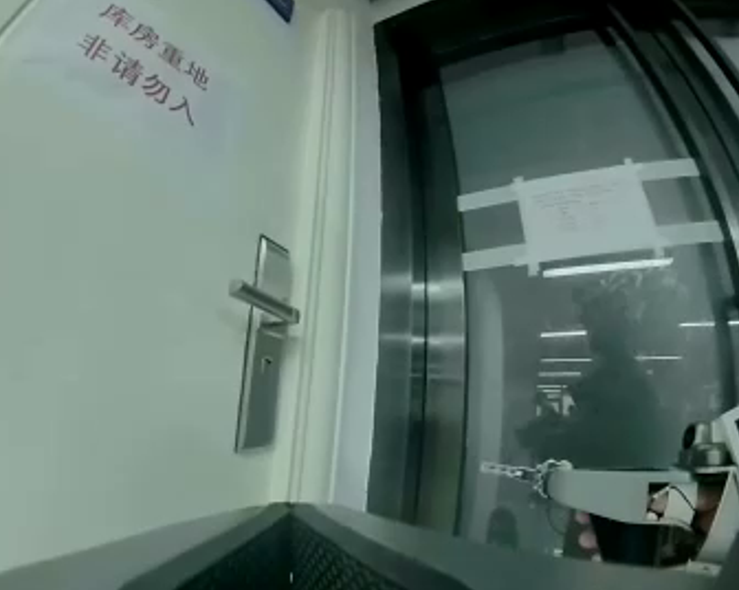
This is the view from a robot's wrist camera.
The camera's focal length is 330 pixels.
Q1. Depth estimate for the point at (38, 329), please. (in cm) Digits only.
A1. 20.6

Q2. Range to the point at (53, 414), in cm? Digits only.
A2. 20.3

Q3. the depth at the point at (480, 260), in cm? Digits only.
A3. 89.0

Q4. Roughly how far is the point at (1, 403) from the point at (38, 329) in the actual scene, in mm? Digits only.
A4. 78

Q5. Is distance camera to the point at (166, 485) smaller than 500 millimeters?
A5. yes

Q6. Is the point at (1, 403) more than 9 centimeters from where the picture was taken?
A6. yes

